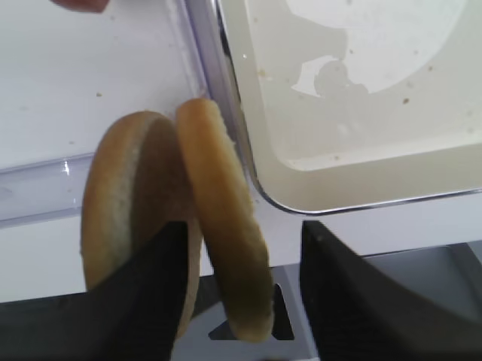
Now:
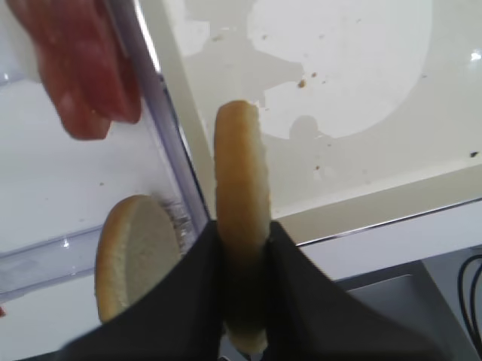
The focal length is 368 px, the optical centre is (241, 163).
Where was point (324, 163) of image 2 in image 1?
[413, 94]
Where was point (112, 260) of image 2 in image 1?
[109, 202]
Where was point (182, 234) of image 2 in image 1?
hidden
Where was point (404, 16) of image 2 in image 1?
out of view
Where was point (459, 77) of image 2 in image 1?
out of view
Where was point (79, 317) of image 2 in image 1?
[67, 262]
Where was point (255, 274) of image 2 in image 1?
moved
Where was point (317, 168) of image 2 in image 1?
[402, 100]
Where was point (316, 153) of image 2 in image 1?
[406, 78]
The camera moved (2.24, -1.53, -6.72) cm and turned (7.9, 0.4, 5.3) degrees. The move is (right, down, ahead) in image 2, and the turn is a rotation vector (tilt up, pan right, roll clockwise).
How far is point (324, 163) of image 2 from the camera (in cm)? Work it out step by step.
Match in image 1: (413, 94)
Lens distortion: small
Corrected for the turn = (413, 94) rotated by (-7.9, -0.4, -5.3) degrees = (402, 131)
Disparity in x = 402 − 324 = 78 px
Pixels from centre = 402 − 241 = 161 px
Depth = (focal length × move right − pixels from centre × move ahead) ÷ disparity = (368 × 2.24 − 161 × (-6.72)) ÷ 78 = (824.32 − (-1081.92)) ÷ 78 = 1906.24 ÷ 78 = 24.4 cm
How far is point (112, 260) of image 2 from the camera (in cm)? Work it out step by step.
Match in image 1: (109, 202)
Lens distortion: small
Corrected for the turn = (109, 202) rotated by (-7.9, -0.4, -5.3) degrees = (109, 267)
Disparity in y = 267 − 260 = 7 px, too small to triangulate
Depth by eye ≈ 17.5 cm
